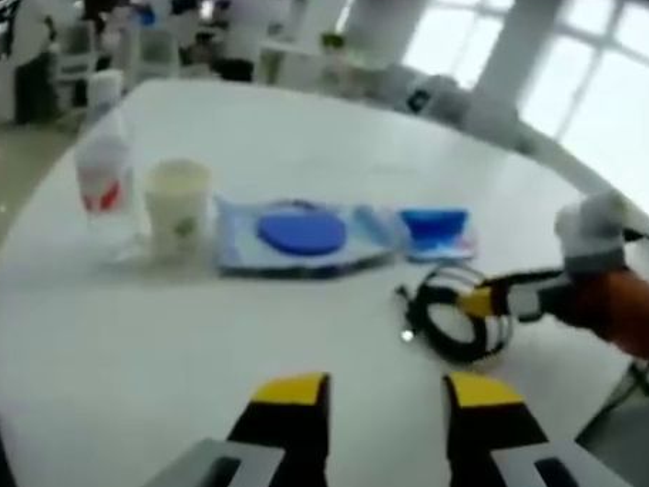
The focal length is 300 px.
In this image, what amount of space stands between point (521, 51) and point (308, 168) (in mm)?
3114

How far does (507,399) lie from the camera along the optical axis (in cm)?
7.7

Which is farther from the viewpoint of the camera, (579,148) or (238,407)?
(579,148)

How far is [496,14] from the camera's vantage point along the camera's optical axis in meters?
2.35

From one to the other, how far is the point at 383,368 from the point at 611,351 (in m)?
0.43

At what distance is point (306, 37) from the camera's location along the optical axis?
178.32 inches

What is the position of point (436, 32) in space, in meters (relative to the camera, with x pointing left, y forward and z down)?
(-1.382, 3.250, -2.972)

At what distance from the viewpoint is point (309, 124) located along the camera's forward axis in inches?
28.27

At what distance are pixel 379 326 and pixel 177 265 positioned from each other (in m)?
0.21

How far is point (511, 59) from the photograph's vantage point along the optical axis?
2.25m

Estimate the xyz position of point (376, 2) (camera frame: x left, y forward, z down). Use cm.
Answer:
(-70.6, 431.9, -455.2)

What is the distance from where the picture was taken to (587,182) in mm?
1732

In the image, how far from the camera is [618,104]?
1.35 m

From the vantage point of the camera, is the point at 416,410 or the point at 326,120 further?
the point at 326,120

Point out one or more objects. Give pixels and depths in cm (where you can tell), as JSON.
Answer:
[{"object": "disc packet", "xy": [306, 238], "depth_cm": 34.0}, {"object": "water bottle", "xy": [104, 180]}, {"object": "blue packet", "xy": [433, 227], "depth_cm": 41.2}, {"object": "coiled black cable", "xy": [446, 322]}, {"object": "pale cup", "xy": [178, 201], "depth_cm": 23.4}, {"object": "white table", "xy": [201, 343], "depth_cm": 22.2}]

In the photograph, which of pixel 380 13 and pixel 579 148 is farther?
pixel 380 13

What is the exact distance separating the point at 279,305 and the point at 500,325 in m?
0.26

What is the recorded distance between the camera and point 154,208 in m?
0.24
